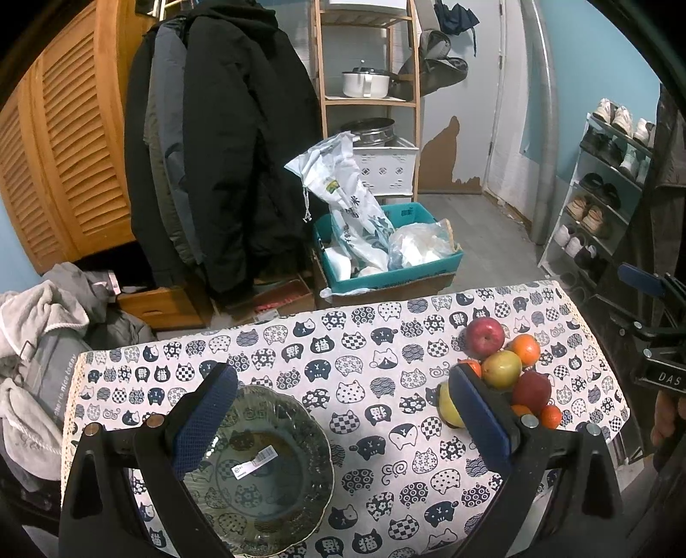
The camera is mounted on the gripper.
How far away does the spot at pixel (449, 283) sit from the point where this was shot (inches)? It's about 27.4 inches away.
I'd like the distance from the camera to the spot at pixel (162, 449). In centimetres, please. The depth is 5.3 centimetres.
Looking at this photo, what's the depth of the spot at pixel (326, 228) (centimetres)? About 69.3 centimetres from the camera.
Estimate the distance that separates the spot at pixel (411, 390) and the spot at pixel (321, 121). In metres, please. Just about 0.710 metres.
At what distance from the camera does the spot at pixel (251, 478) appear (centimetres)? 28.2 centimetres or so.
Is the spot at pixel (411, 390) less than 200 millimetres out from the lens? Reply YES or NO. NO
